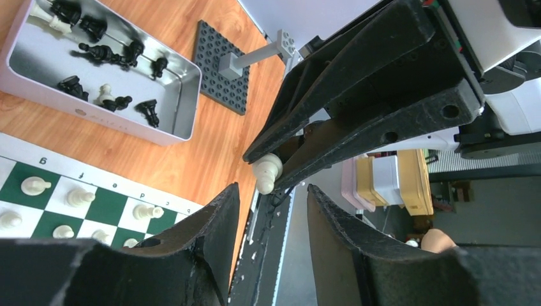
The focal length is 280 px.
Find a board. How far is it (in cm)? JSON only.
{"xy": [29, 160], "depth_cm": 26.4}
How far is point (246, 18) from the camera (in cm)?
59.2
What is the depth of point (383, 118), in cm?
15.2
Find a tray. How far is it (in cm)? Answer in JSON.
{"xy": [42, 57], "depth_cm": 28.4}
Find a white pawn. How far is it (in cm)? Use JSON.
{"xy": [34, 185], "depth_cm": 26.0}
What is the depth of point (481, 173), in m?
3.78
